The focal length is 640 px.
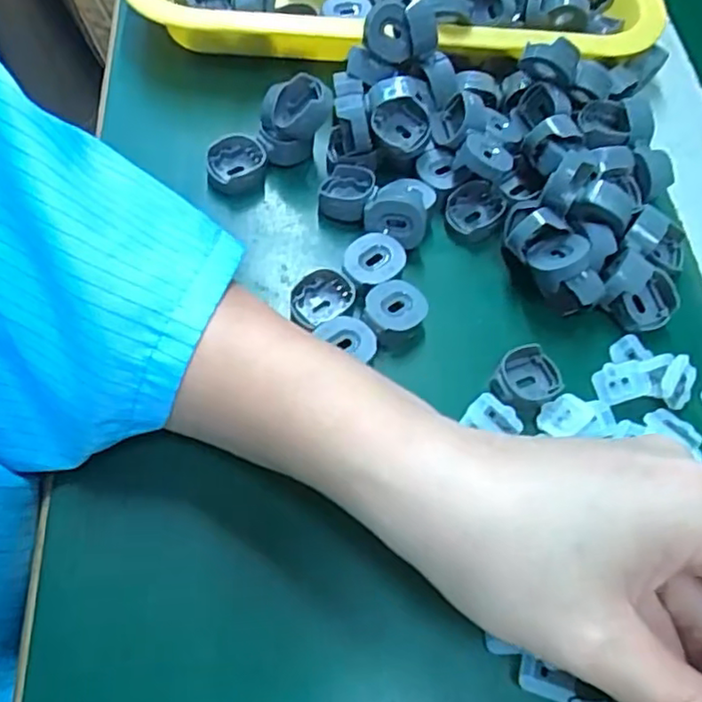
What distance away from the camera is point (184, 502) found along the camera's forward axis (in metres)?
0.242

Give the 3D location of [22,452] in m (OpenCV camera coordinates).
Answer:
(-0.117, 0.036, 0.226)

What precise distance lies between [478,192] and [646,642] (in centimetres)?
21.7

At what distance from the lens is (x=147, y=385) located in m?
0.204

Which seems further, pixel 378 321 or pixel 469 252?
pixel 469 252

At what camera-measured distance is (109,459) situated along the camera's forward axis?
24.3 centimetres

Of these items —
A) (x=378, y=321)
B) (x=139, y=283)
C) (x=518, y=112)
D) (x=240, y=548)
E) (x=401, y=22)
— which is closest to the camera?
(x=139, y=283)

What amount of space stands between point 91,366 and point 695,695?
7.66 inches

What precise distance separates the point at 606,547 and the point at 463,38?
0.274 m

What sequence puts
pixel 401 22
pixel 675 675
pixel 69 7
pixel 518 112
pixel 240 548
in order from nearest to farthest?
pixel 675 675
pixel 240 548
pixel 401 22
pixel 518 112
pixel 69 7

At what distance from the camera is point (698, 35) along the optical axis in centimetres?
118.6

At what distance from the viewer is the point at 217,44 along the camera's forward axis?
0.353 m

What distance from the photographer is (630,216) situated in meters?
0.298

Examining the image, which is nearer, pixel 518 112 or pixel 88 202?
pixel 88 202

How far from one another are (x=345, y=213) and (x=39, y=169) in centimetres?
14.2

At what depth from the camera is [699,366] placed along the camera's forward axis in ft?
0.934

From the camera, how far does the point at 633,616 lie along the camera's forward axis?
0.162 meters

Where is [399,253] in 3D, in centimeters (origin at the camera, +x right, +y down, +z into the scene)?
(2.2, -4.4, 28.8)

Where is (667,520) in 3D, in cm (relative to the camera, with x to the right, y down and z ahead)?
(7.8, 4.2, 15.6)

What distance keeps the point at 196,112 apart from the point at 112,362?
0.698 ft

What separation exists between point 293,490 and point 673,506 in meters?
0.136

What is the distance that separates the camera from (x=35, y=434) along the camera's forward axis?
23.0 cm

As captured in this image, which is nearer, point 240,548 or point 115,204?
point 115,204
